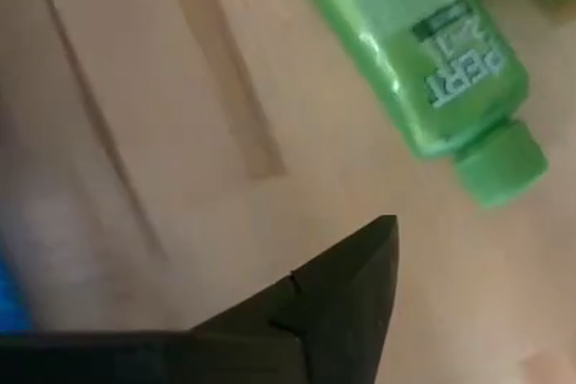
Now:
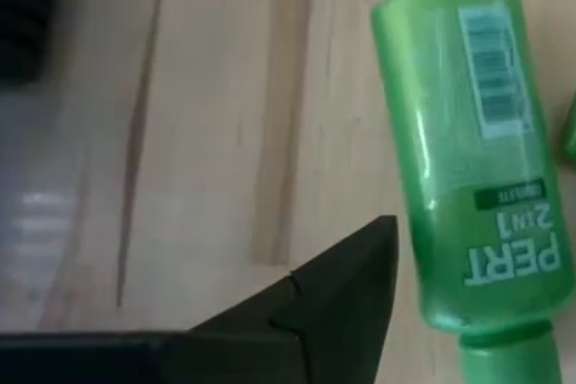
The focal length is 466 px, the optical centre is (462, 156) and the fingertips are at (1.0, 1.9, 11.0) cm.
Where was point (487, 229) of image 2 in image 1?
[433, 55]
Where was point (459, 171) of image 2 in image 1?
[389, 15]
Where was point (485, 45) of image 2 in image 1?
out of view
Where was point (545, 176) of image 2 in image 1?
out of view
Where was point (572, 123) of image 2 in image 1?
out of view
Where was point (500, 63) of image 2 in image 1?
out of view
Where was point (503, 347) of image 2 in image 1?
[486, 145]
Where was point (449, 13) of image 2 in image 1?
out of view
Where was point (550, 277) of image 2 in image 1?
[502, 74]
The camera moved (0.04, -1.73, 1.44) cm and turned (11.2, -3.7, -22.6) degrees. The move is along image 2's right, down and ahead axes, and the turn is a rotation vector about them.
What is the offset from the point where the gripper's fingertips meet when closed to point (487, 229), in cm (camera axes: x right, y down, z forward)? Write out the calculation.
In image 1: (433, 55)
Lens distortion: small
With the camera's turn undone = (433, 55) rotated by (-11.2, 3.7, 22.6) degrees = (485, 148)
Disparity in y = 148 - 229 = -81 px
Pixels from centre = 148 - 156 = -8 px
Depth = (focal length * move down - pixels from centre * move ahead) / disparity = (466 * (-1.73) - (-8) * 1.44) / (-81) = (-806.18 - (-11.52)) / (-81) = -794.66 / (-81) = 9.8 cm
Right of the camera = (x - centre x) * depth / focal length = (487 - 462) * 9.8 / 466 = 0.5 cm
Down from the camera = (y - centre y) * depth / focal length = (229 - 156) * 9.8 / 466 = 1.5 cm
From the fingertips = (right, down, depth) - fingertips = (0.5, 1.5, 9.8) - (1.0, 1.9, 11.0) = (-0.5, -0.4, -1.2) cm
If I closed now, would that point be between the fingertips? yes
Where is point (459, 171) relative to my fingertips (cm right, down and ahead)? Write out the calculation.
In image 1: (389, 15)
Lens distortion: small
With the camera's turn undone = (389, 15) rotated by (-11.2, 3.7, 22.6) degrees = (461, 98)
Disparity in y = 98 - 171 = -73 px
Pixels from centre = 98 - 156 = -58 px
Depth = (focal length * move down - pixels from centre * move ahead) / disparity = (466 * (-1.73) - (-58) * 1.44) / (-73) = (-806.18 - (-83.52)) / (-73) = -722.66 / (-73) = 9.9 cm
Right of the camera = (x - centre x) * depth / focal length = (459 - 462) * 9.9 / 466 = -0.1 cm
Down from the camera = (y - centre y) * depth / focal length = (171 - 156) * 9.9 / 466 = 0.3 cm
From the fingertips = (right, down, depth) - fingertips = (-0.1, 0.3, 9.9) - (1.0, 1.9, 11.0) = (-1.1, -1.6, -1.1) cm
If I closed now, would that point be between the fingertips? no
